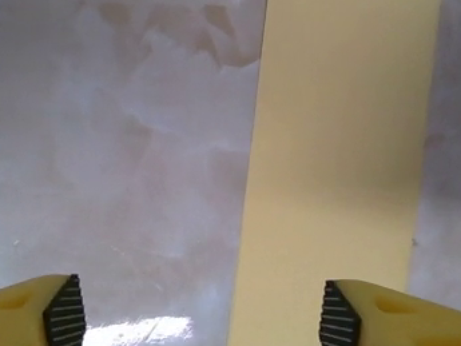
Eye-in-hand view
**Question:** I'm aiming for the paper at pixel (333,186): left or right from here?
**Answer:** Right.

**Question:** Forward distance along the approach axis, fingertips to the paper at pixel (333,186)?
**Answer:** 0.108m.

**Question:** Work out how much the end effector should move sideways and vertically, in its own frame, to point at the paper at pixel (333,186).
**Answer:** Right: 0.053m, then down: 0.048m.

